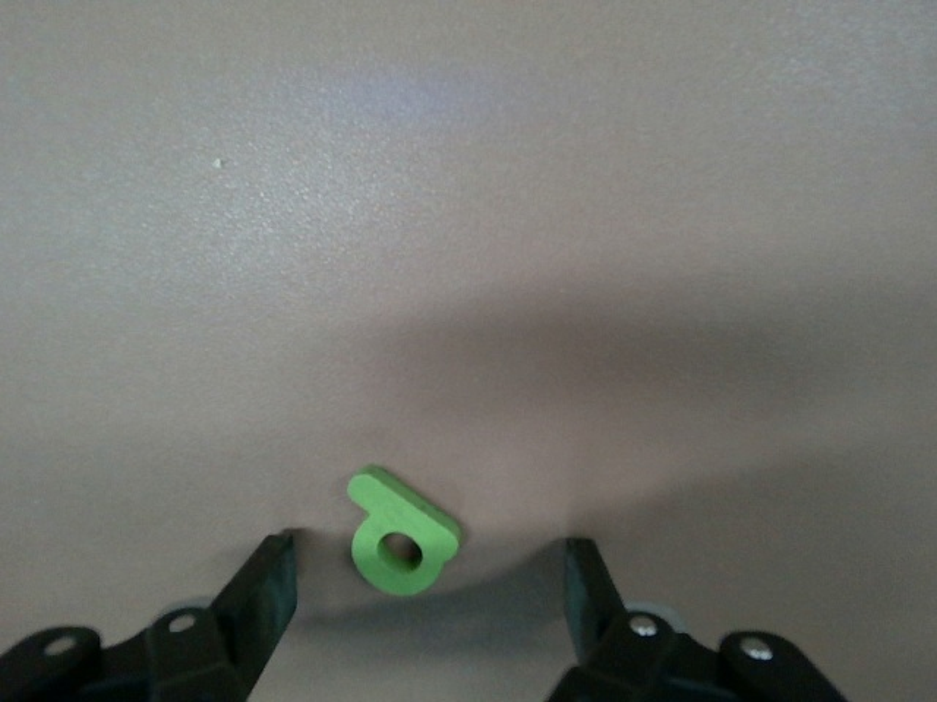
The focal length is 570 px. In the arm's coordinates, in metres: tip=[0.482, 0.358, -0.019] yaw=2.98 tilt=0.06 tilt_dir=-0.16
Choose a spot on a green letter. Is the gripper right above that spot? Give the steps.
Green letter: pixel (398, 531)
Going straight down, the gripper lands at: (434, 559)
Error right in the image ≈ -0.008 m
Error up in the image ≈ 0.015 m
Image right, in the arm's axes = (cos(yaw), sin(yaw)) = (cos(2.98), sin(2.98)) = (-0.987, 0.161)
Image up, in the arm's axes = (-sin(yaw), cos(yaw)) = (-0.161, -0.987)
Move = error right × image right + error up × image up = -0.008 × (-0.987, 0.161) + 0.015 × (-0.161, -0.987) = (0.005, -0.016) m
New position = tip + move = (0.482, 0.358) + (0.005, -0.016) = (0.487, 0.342) m
Distance to move = √(0.005² + (-0.016)²) = 0.017 m
Lined up (within 0.02 m)? 0.017 < 0.02, so yes
